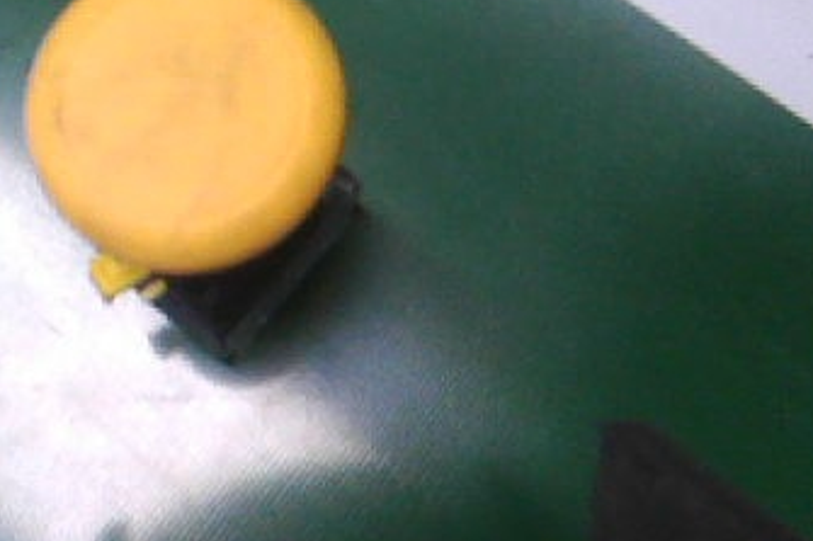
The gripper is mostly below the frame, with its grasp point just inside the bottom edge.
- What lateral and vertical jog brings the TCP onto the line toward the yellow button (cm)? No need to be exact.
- left 1 cm, up 4 cm
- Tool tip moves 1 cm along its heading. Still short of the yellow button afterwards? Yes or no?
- yes
